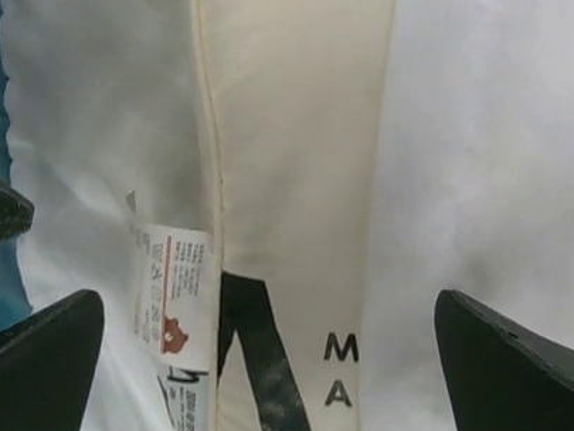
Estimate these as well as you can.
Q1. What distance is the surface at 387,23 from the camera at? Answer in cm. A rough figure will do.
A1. About 17 cm.

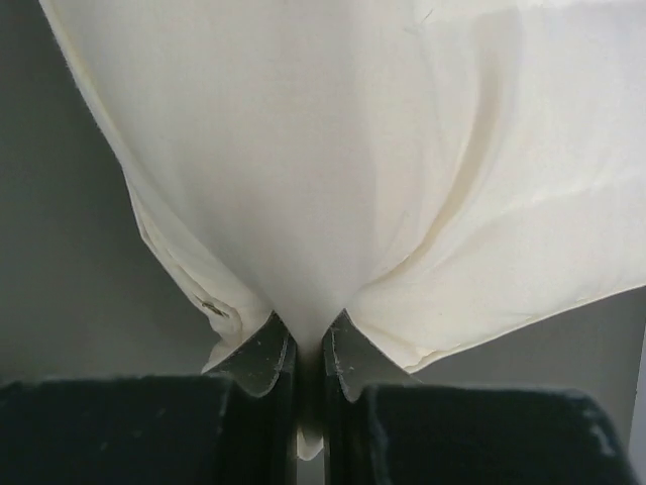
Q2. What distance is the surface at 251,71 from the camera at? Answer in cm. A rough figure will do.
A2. About 16 cm.

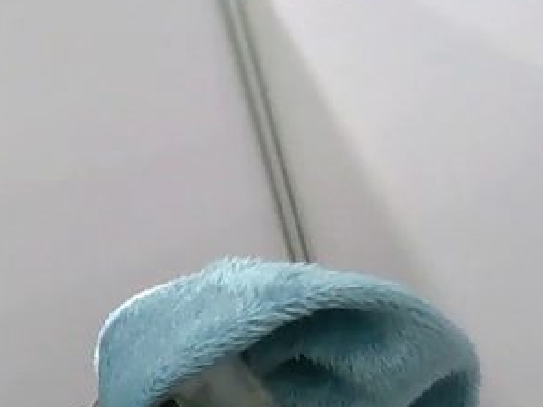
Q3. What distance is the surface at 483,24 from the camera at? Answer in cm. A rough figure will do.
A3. About 84 cm.

